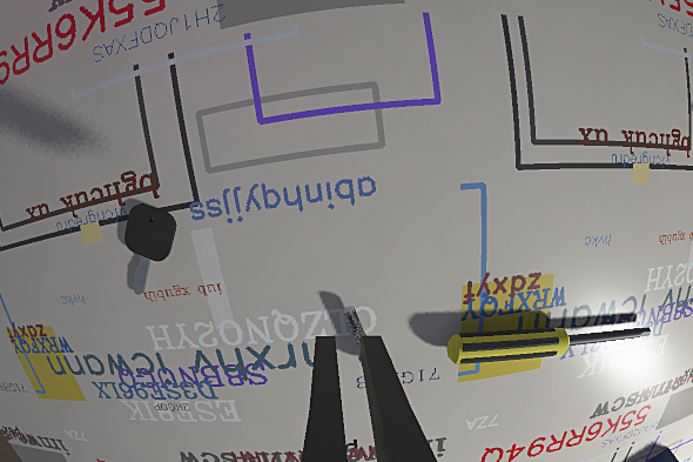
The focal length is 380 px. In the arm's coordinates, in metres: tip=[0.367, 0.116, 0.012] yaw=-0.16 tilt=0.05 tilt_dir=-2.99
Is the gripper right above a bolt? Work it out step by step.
Bolt: at (355, 325)
Spot straight below the gripper: (344, 268)
Error right in the picture ≈ 0.006 m
Error up in the picture ≈ -0.026 m
Picture right, in the arm's axes = (cos(yaw), sin(yaw)) = (cos(-0.16), sin(-0.16)) = (0.987, -0.159)
Picture up, in the arm's axes = (-sin(yaw), cos(yaw)) = (0.159, 0.987)
Move = error right × picture right + error up × picture up = 0.006 × (0.987, -0.159) + (-0.026) × (0.159, 0.987) = (0.002, -0.027) m
Target = tip + move = (0.367, 0.116) + (0.002, -0.027) = (0.369, 0.089) m
Length of the move = √(0.002² + (-0.027)²) = 0.027 m
Lined up (within 0.02 m)? 0.027 ≥ 0.02, so no
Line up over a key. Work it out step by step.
Key: at (148, 239)
Spot straight below the gripper: (344, 268)
Error right in the picture ≈ -0.098 m
Error up in the picture ≈ 0.018 m
Picture right, in the arm's axes = (cos(yaw), sin(yaw)) = (cos(-0.16), sin(-0.16)) = (0.987, -0.159)
Picture up, in the arm's axes = (-sin(yaw), cos(yaw)) = (0.159, 0.987)
Move = error right × picture right + error up × picture up = -0.098 × (0.987, -0.159) + 0.018 × (0.159, 0.987) = (-0.094, 0.033) m
Target = tip + move = (0.367, 0.116) + (-0.094, 0.033) = (0.273, 0.149) m
Length of the move = √((-0.094)² + 0.033²) = 0.100 m
Lined up before moving (within 0.02 m)? 0.100 ≥ 0.02, so no
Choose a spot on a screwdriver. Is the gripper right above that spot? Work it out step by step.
Screwdriver: at (526, 343)
Spot straight below the gripper: (344, 268)
Error right in the picture ≈ 0.099 m
Error up in the picture ≈ -0.035 m
Picture right, in the arm's axes = (cos(yaw), sin(yaw)) = (cos(-0.16), sin(-0.16)) = (0.987, -0.159)
Picture up, in the arm's axes = (-sin(yaw), cos(yaw)) = (0.159, 0.987)
Move = error right × picture right + error up × picture up = 0.099 × (0.987, -0.159) + (-0.035) × (0.159, 0.987) = (0.092, -0.050) m
Target = tip + move = (0.367, 0.116) + (0.092, -0.050) = (0.459, 0.066) m
Length of the move = √(0.092² + (-0.050)²) = 0.105 m
Lined up (within 0.02 m)? 0.105 ≥ 0.02, so no
